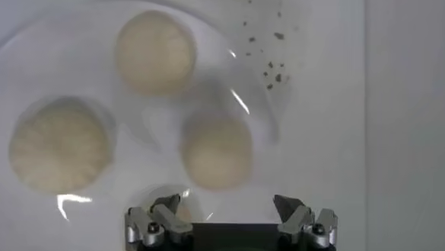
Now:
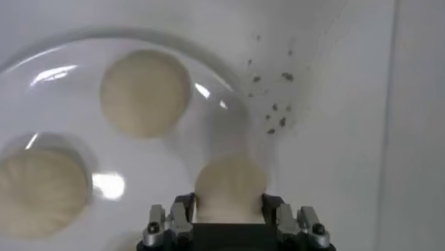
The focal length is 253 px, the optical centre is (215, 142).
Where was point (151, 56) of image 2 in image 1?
[158, 17]
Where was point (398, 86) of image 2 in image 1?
[375, 41]
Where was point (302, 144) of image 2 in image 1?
[297, 97]
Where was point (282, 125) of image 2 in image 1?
[278, 81]
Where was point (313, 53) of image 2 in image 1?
[300, 14]
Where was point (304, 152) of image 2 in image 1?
[300, 105]
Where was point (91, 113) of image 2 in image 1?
[105, 75]
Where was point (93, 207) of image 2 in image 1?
[114, 165]
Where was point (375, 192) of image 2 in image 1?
[363, 137]
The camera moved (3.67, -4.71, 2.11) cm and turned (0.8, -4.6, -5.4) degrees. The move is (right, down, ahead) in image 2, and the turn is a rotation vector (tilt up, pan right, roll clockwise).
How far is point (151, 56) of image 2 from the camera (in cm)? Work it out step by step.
In image 1: (158, 17)
Lens distortion: small
With the camera's turn undone = (158, 17) rotated by (-0.8, 4.6, 5.4) degrees = (191, 19)
Shift in x = 191 − 151 = 40 px
Pixels from centre = 191 − 215 = -24 px
Depth = (focal length × move right − pixels from centre × move ahead) ÷ shift = (253 × 3.67 − (-24) × 2.11) ÷ 40 = (928.51 − (-50.64)) ÷ 40 = 979.15 ÷ 40 = 24.5 cm
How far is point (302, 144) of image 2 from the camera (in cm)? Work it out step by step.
In image 1: (297, 97)
Lens distortion: small
With the camera's turn undone = (297, 97) rotated by (-0.8, 4.6, 5.4) degrees = (324, 108)
Shift in y = 108 − 144 = -36 px
Pixels from centre = 108 − 142 = -34 px
Depth = (focal length × move down − pixels from centre × move ahead) ÷ shift = (253 × (-4.71) − (-34) × 2.11) ÷ (-36) = (-1191.63 − (-71.74)) ÷ (-36) = -1119.89 ÷ (-36) = 31.1 cm
